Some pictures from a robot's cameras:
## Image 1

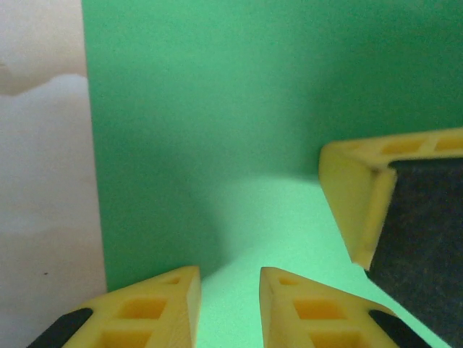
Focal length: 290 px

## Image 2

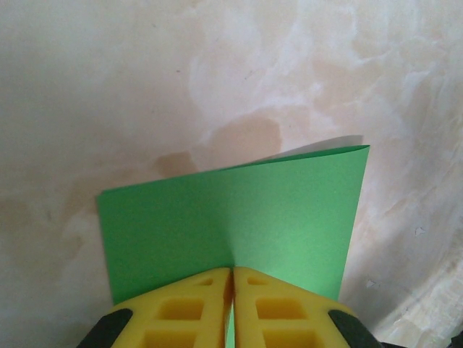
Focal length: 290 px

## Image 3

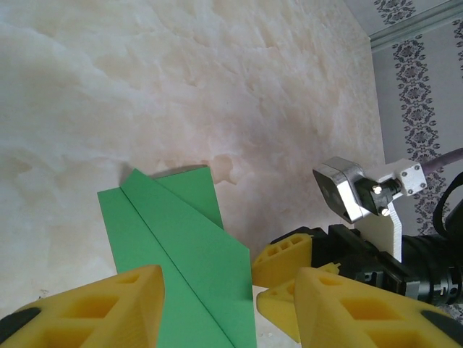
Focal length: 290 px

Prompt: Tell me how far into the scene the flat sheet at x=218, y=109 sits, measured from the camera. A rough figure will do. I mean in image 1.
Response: 82 millimetres

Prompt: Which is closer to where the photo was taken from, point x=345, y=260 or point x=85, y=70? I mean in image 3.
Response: point x=85, y=70

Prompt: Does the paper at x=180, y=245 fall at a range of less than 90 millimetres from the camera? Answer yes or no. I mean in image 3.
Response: no

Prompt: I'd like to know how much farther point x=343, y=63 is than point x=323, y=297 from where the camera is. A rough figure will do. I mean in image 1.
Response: 26 millimetres

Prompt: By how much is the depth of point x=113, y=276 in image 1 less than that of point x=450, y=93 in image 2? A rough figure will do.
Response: 70 millimetres

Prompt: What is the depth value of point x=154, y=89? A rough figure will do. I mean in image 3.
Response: 213 millimetres

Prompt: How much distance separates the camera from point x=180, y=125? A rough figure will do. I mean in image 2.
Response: 68 millimetres

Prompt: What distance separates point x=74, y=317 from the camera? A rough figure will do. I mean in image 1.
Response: 61 millimetres

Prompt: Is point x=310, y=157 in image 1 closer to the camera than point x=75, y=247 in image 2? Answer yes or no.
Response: no

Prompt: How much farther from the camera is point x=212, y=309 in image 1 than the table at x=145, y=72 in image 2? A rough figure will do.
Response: 34 millimetres

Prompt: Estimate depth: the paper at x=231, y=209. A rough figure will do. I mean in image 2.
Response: 83 millimetres

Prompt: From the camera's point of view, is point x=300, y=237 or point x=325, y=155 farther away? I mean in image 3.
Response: point x=325, y=155

